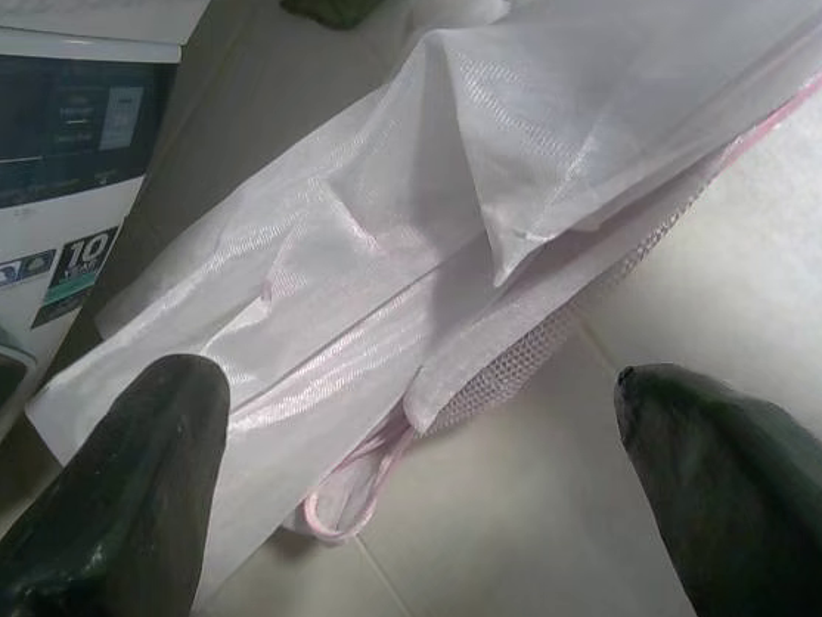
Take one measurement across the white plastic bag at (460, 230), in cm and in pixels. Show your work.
Real size ≈ 16.2 cm
Endpoints: (350, 108), (541, 319)
Apparent size = sqrt((541 - 350)^2 + (319 - 108)^2) = 285 px
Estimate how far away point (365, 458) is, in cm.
42.4
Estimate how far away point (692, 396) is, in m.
0.08
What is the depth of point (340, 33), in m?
0.43
